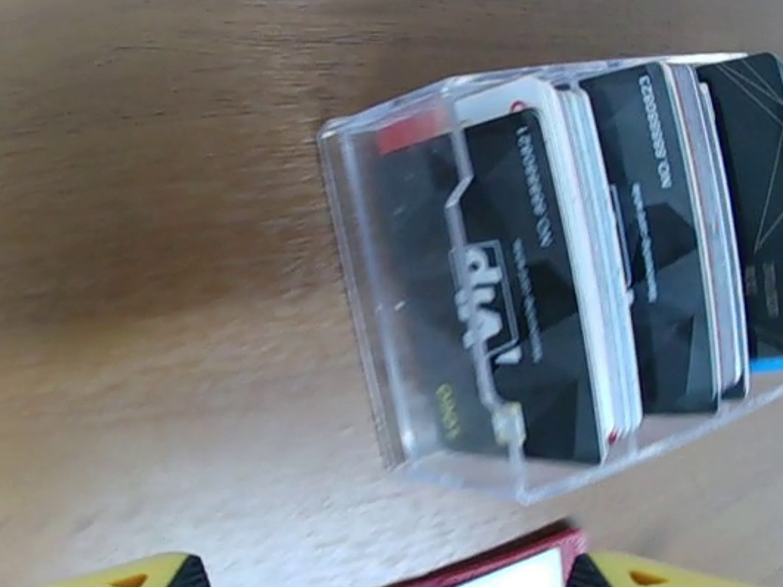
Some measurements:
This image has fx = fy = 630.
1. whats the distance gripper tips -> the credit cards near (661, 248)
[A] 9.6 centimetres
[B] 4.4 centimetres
[A]
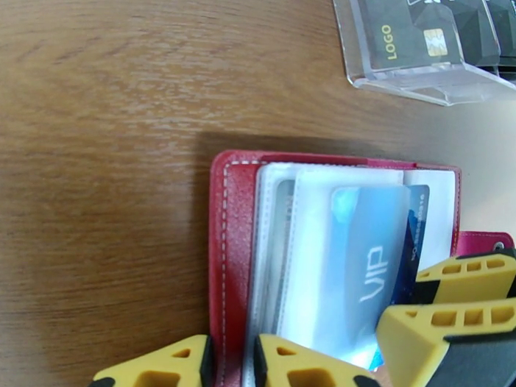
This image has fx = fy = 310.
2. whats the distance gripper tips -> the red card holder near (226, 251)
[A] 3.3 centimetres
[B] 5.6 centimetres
[A]
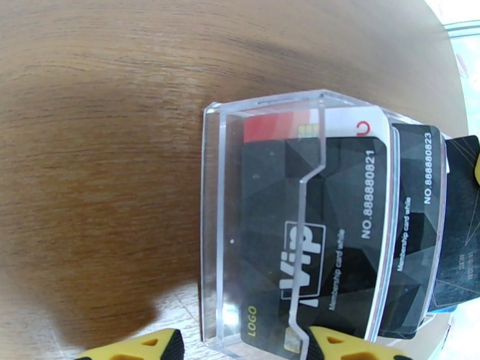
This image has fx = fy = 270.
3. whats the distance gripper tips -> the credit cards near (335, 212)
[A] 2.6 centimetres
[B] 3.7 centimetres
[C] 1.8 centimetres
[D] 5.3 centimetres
[D]
